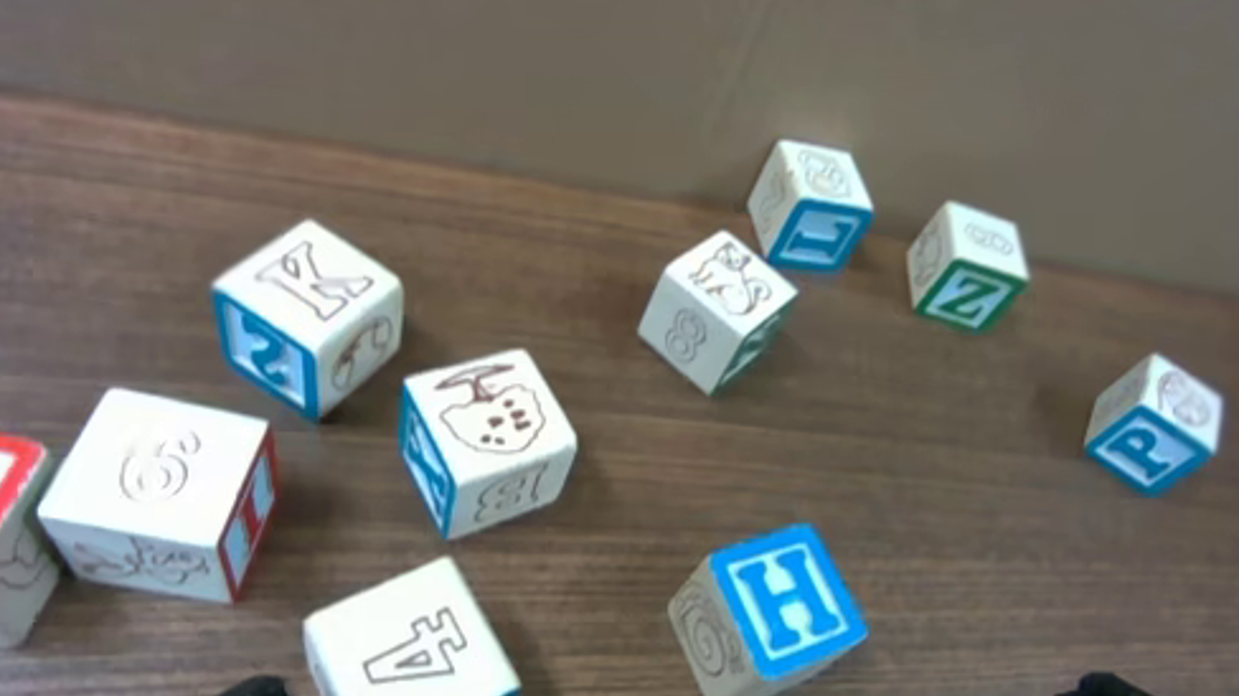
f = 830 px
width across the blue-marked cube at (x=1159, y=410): 39 millimetres
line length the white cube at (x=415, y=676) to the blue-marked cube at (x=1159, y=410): 241 millimetres
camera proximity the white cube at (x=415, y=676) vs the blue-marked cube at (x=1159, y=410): the white cube
